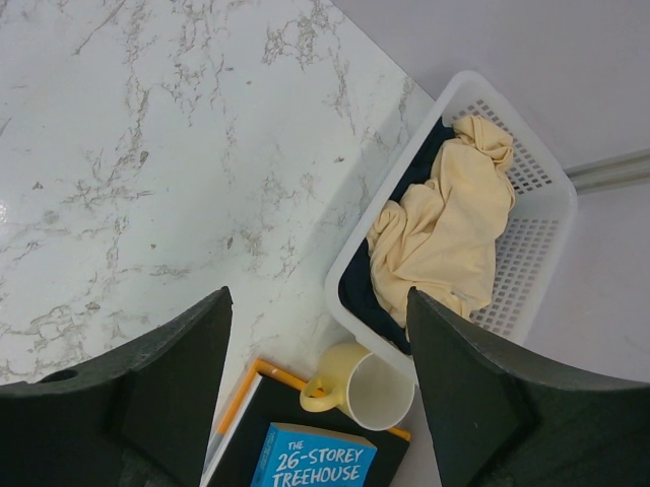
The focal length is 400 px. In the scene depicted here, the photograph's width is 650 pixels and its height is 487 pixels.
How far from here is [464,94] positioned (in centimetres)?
49.3

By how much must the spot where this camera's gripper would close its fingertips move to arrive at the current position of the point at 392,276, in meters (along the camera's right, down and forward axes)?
(0.082, 0.017, 0.312)

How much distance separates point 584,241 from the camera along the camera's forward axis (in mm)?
505

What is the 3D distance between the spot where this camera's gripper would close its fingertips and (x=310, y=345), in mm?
349

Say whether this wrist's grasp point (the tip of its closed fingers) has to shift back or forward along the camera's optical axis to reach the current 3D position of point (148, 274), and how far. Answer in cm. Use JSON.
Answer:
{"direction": "forward", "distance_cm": 26.7}

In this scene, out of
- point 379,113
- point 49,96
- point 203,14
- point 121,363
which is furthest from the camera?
point 379,113

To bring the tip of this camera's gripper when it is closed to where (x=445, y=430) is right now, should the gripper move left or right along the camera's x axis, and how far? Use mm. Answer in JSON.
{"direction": "right", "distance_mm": 34}

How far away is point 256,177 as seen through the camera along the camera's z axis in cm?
46.9

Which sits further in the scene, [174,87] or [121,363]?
[174,87]

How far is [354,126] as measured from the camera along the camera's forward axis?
0.526 meters

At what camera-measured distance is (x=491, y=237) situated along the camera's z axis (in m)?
0.510

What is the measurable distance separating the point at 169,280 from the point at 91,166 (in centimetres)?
13.9

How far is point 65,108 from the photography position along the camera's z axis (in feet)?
1.297

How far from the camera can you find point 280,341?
468 millimetres

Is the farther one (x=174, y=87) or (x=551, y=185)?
(x=551, y=185)

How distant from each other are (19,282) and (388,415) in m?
0.385

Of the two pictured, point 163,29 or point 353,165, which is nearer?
point 163,29

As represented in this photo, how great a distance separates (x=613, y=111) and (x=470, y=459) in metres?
0.509

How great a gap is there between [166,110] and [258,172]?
4.75 inches

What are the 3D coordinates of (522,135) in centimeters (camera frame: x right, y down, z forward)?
(25.8, -14.1, 51.0)

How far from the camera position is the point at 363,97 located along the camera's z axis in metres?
0.534

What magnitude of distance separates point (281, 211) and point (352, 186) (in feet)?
0.341

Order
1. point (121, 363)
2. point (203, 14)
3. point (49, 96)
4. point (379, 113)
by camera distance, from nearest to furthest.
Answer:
point (121, 363), point (49, 96), point (203, 14), point (379, 113)

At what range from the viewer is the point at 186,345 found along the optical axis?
0.100 m

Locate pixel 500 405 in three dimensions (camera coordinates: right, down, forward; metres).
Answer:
(0.032, 0.029, 0.072)

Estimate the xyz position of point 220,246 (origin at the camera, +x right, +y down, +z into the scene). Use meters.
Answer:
(-0.115, 0.002, 0.448)

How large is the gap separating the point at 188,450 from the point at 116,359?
34mm
